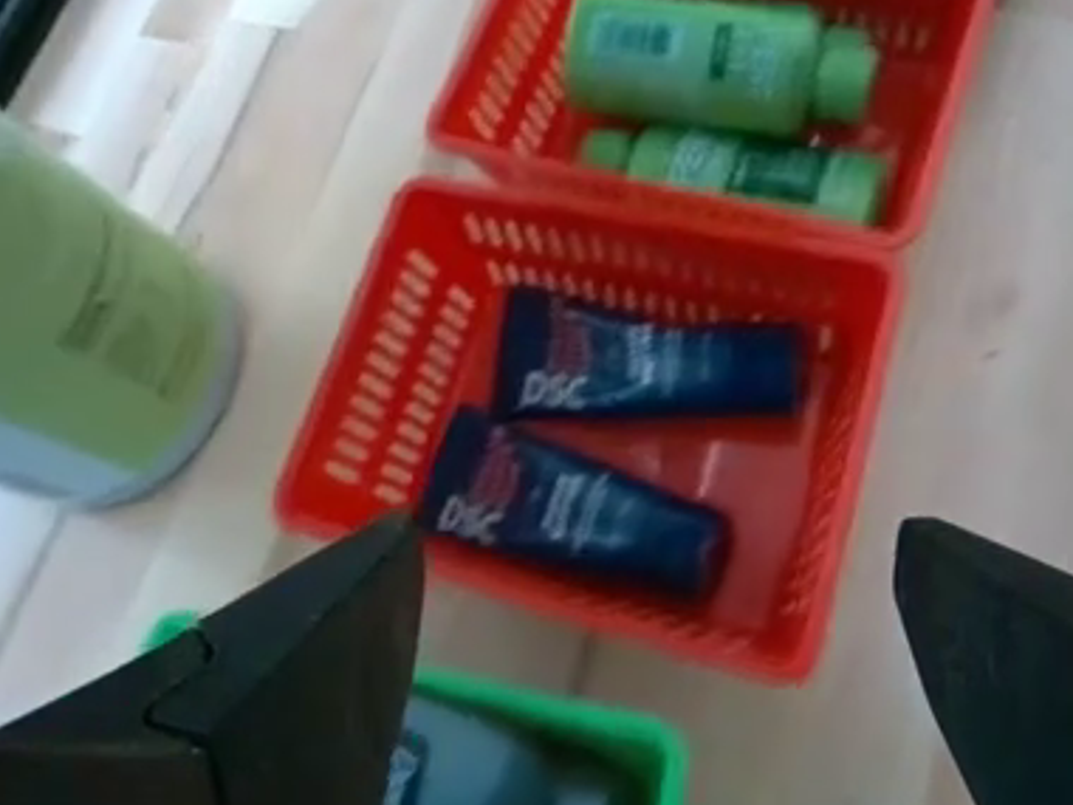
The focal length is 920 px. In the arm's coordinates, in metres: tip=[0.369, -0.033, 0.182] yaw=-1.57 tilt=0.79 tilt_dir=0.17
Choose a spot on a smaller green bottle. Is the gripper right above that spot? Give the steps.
Smaller green bottle: at (825, 182)
Where the gripper would land: (718, 703)
Gap right in the picture ≈ 0.043 m
Gap up in the picture ≈ 0.146 m
Picture right, in the arm's axes = (cos(yaw), sin(yaw)) = (cos(-1.57), sin(-1.57)) = (0.001, -1.000)
Picture up, in the arm's axes = (-sin(yaw), cos(yaw)) = (1.000, 0.001)
Move = gap right × picture right + gap up × picture up = 0.043 × (0.001, -1.000) + 0.146 × (1.000, 0.001) = (0.146, -0.043) m
Target = tip + move = (0.369, -0.033) + (0.146, -0.043) = (0.515, -0.076) m
Length of the move = √(0.146² + (-0.043)²) = 0.152 m
Lined up (within 0.02 m)? 0.152 ≥ 0.02, so no
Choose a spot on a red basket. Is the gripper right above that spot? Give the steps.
Red basket: at (472, 241)
Where the gripper would land: (718, 703)
Gap right in the picture ≈ -0.068 m
Gap up in the picture ≈ 0.137 m
Picture right, in the arm's axes = (cos(yaw), sin(yaw)) = (cos(-1.57), sin(-1.57)) = (0.001, -1.000)
Picture up, in the arm's axes = (-sin(yaw), cos(yaw)) = (1.000, 0.001)
Move = gap right × picture right + gap up × picture up = -0.068 × (0.001, -1.000) + 0.137 × (1.000, 0.001) = (0.137, 0.068) m
Target = tip + move = (0.369, -0.033) + (0.137, 0.068) = (0.506, 0.035) m
Length of the move = √(0.137² + 0.068²) = 0.153 m
Lined up (within 0.02 m)? 0.153 ≥ 0.02, so no
